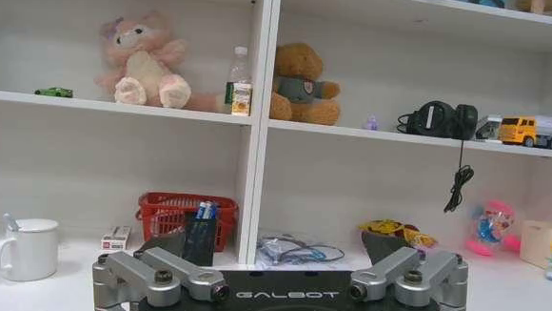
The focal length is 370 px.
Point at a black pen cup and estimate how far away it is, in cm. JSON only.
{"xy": [201, 234], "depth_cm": 83.5}
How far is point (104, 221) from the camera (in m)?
1.057
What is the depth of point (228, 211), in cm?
92.9
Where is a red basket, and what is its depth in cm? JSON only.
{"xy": [184, 211], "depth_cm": 90.0}
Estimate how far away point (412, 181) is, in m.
1.190
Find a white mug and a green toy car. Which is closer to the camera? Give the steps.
White mug: pixel (28, 248), depth ≈ 67.6 cm
Green toy car: pixel (54, 93), depth ≈ 83.9 cm
Compare the depths: 67.6 < 83.9
Answer: white mug
